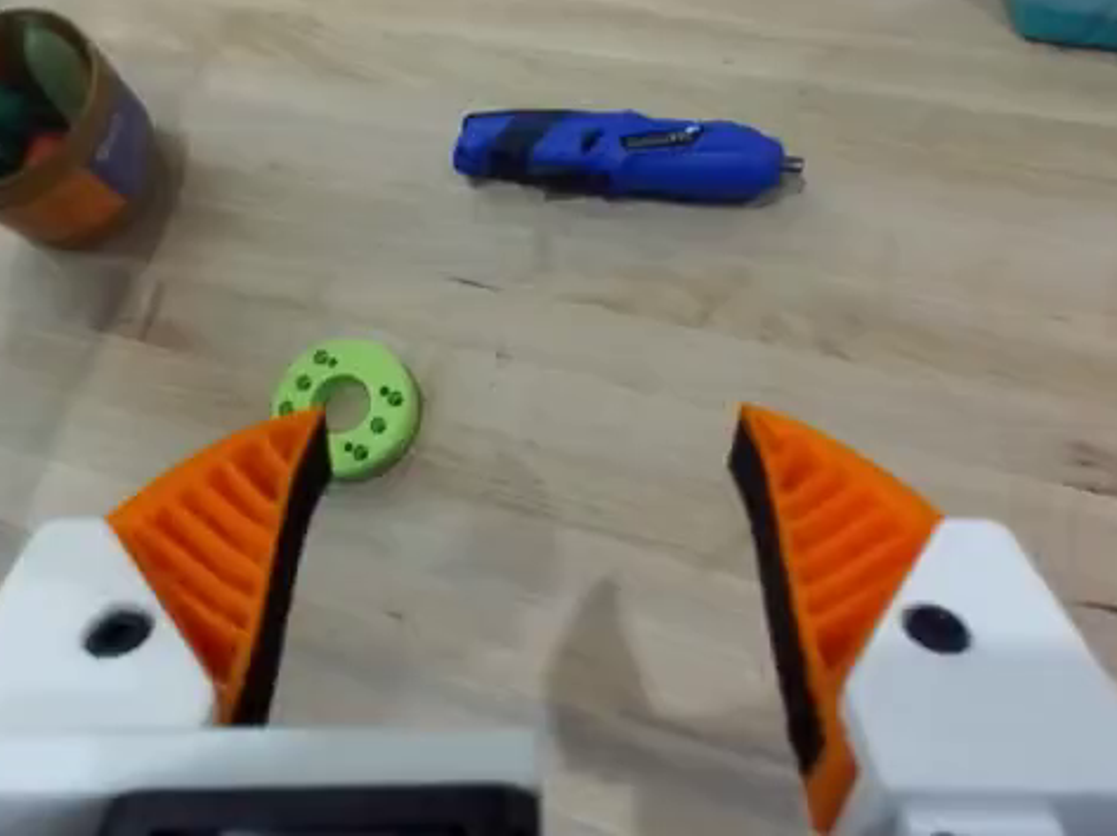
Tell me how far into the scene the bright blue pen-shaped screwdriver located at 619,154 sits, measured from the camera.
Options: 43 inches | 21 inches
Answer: 21 inches
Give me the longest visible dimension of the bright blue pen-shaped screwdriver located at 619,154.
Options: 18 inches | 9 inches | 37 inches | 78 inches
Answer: 9 inches
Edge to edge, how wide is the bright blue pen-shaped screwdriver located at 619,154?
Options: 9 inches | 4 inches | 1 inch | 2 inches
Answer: 2 inches
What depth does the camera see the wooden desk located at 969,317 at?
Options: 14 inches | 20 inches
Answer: 20 inches
